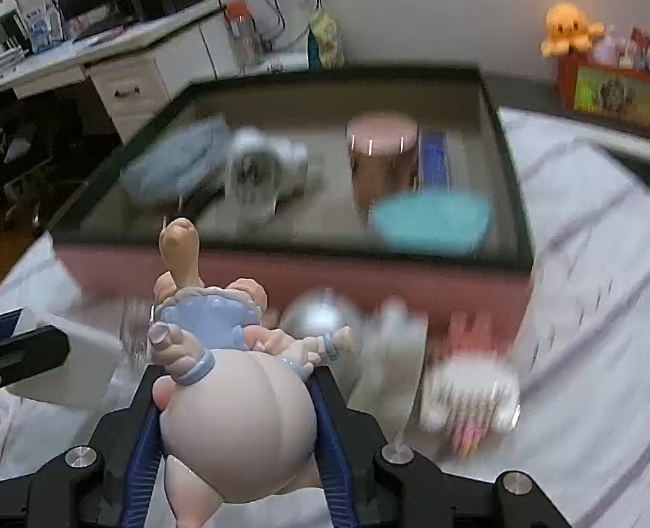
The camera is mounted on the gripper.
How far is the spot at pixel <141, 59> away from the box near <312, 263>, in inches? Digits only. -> 44.8
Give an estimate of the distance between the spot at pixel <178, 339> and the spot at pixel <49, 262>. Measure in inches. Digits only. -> 10.9
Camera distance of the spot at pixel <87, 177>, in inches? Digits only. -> 72.6
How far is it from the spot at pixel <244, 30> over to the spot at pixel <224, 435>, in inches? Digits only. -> 59.0
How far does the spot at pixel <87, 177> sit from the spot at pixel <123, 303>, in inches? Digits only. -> 77.5
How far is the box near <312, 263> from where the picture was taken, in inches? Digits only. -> 7.4
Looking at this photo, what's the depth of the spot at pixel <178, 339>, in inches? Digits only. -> 3.7
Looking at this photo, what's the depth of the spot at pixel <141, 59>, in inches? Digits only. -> 40.2
